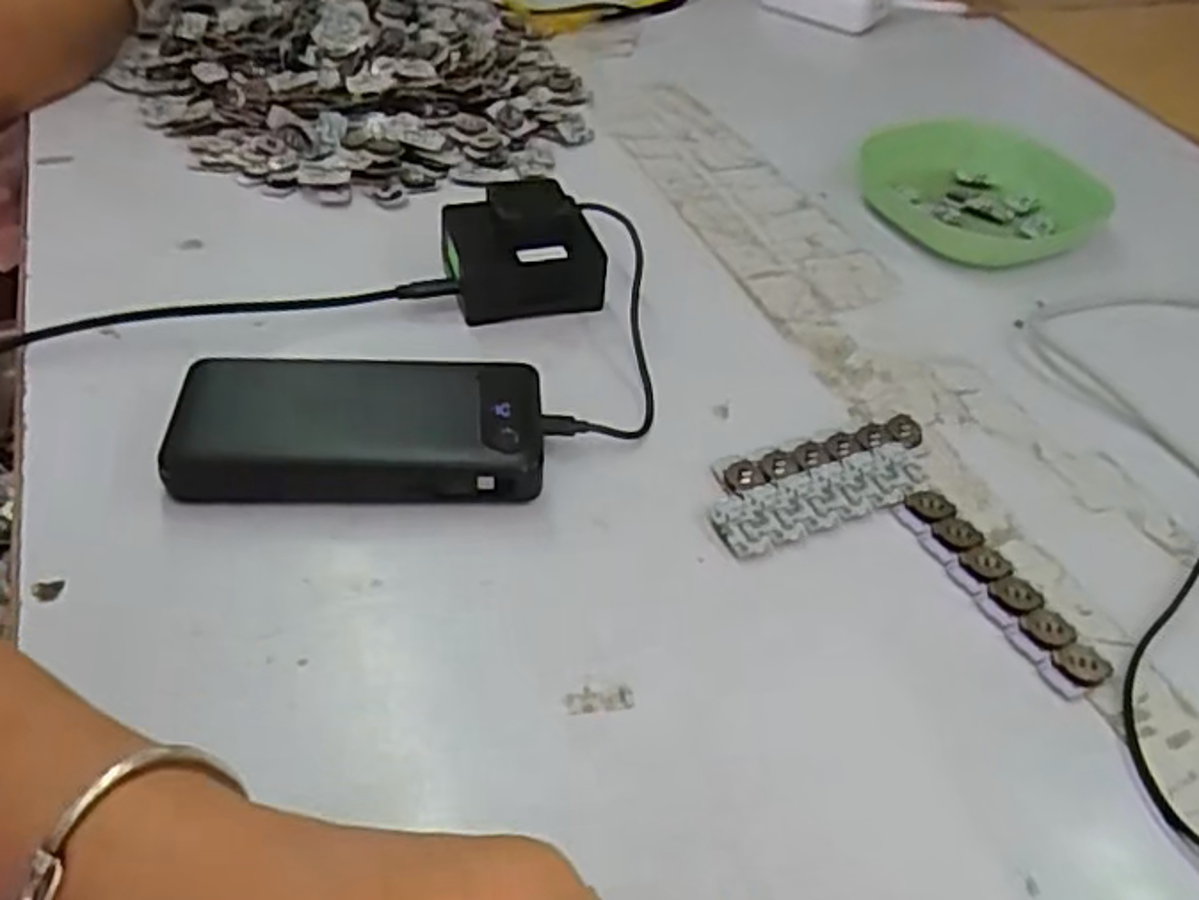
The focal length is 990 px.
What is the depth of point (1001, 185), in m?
0.619
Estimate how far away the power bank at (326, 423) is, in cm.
44.0
